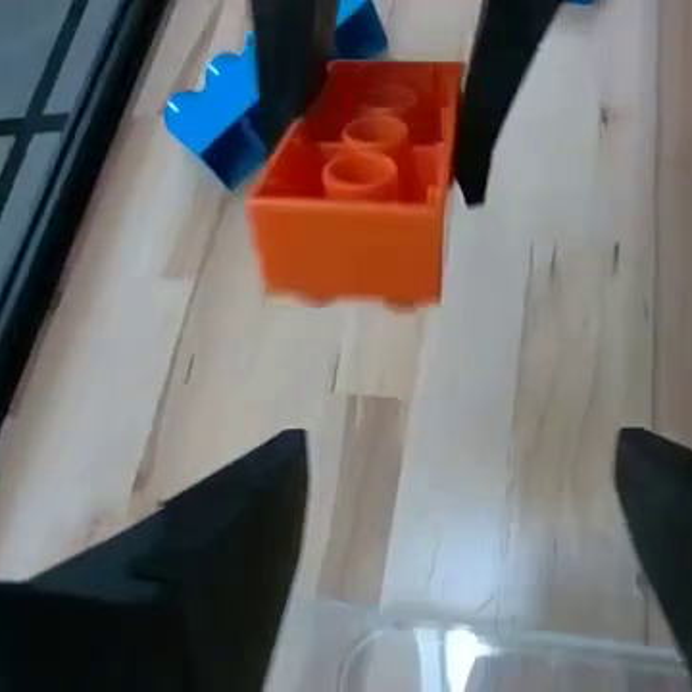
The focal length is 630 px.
(1) Width across the orange block at (348,198), please. Measure in m.
Solution: 0.032 metres.
